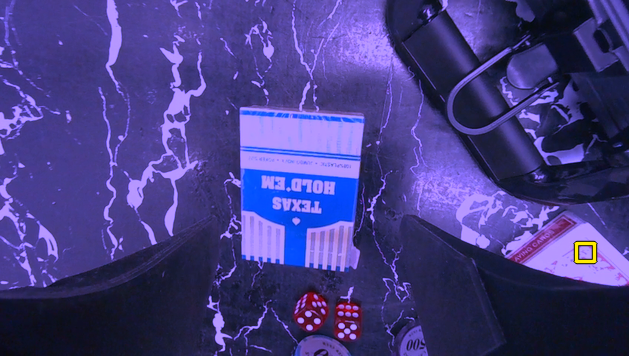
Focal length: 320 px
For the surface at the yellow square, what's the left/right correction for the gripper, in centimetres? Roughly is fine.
right 15 cm

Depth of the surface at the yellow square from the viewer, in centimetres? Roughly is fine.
17 cm

